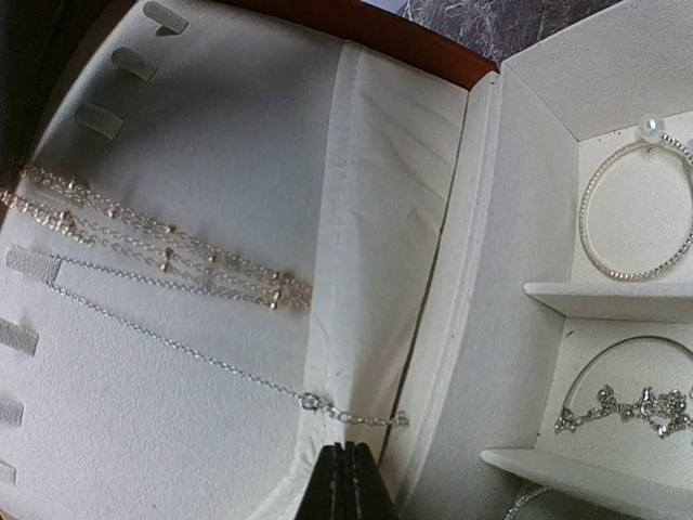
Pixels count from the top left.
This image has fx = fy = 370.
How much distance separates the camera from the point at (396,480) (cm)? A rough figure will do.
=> Roughly 10 cm.
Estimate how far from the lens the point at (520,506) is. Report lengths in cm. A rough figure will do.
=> Roughly 11 cm.
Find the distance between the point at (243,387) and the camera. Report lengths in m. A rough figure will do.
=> Roughly 0.10 m.
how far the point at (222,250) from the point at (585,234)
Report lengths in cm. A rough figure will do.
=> Roughly 14 cm.
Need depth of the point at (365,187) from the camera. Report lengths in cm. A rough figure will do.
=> Roughly 13 cm.
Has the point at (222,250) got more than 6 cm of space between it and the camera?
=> Yes.
